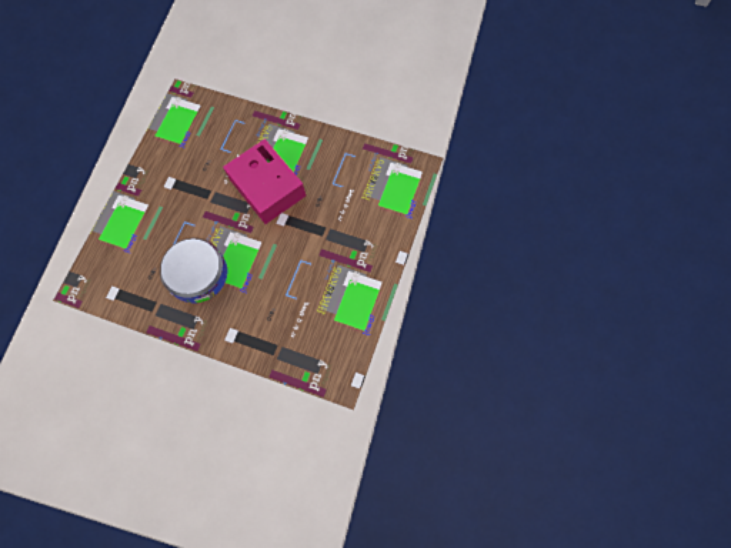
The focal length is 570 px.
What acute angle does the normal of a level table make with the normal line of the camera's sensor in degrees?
19
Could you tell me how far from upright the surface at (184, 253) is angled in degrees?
90
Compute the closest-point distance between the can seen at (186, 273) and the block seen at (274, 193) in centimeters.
7.4
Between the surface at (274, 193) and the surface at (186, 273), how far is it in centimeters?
16.0
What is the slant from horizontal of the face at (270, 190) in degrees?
0
